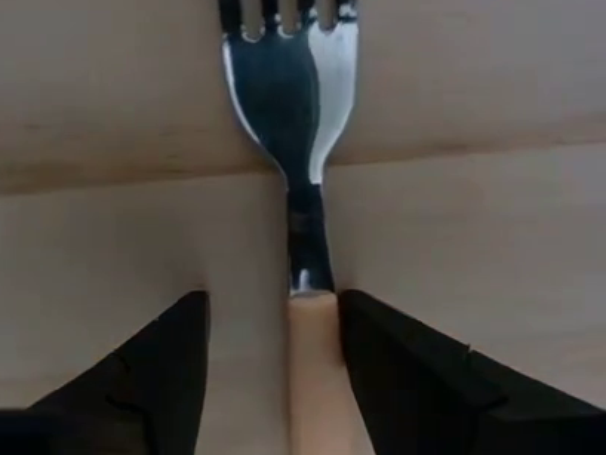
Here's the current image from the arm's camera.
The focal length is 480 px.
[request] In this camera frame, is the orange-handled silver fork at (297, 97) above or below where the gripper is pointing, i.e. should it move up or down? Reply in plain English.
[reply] The gripper, to aim squarely at the orange-handled silver fork at (297, 97), must move in the image up.
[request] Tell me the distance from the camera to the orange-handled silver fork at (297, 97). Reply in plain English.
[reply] From the look of it, the orange-handled silver fork at (297, 97) is 3.4 inches from the camera.
